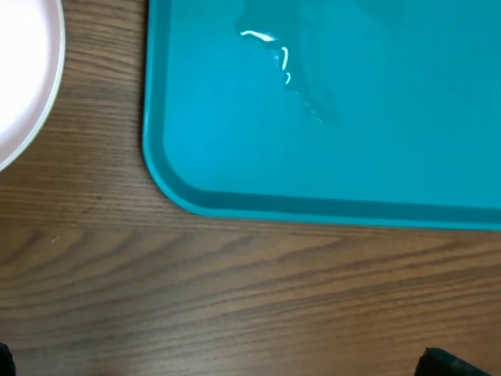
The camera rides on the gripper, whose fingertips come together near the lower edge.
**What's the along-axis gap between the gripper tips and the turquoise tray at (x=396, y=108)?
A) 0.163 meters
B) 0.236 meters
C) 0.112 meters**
B

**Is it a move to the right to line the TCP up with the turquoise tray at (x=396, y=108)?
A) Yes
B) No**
A

